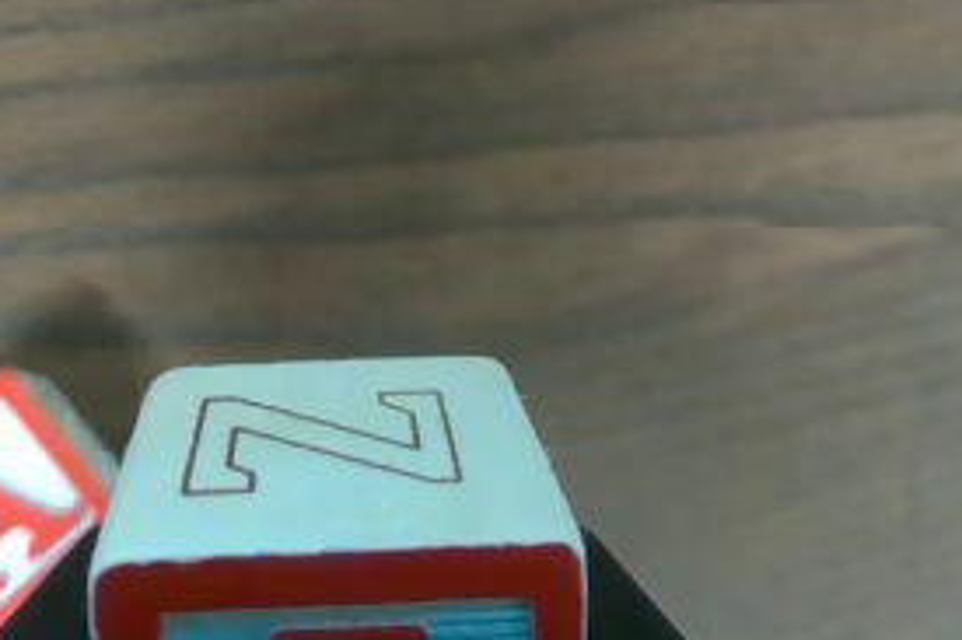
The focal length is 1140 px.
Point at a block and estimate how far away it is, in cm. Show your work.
Pixel: (337, 554)
Endpoints: (92, 585), (582, 585)
Apparent span = 582 - 92 = 490 px
Real span ≈ 3.0 cm
Depth = focal length * real span / apparent span = 1140 * 3.0 / 490 = 7.0 cm
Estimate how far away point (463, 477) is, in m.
0.076
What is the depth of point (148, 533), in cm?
7.1
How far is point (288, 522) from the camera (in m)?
0.072
